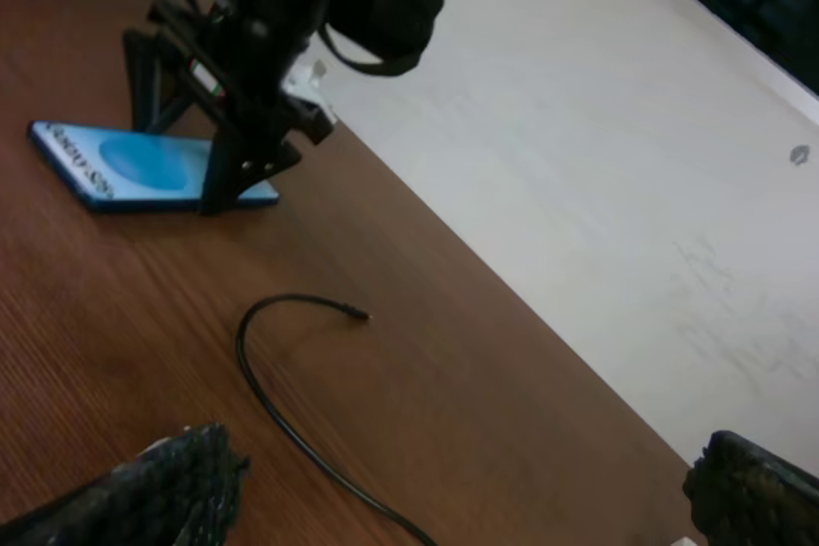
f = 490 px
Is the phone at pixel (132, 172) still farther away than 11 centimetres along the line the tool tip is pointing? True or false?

True.

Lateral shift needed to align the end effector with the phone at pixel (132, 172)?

23.4 centimetres to the left.

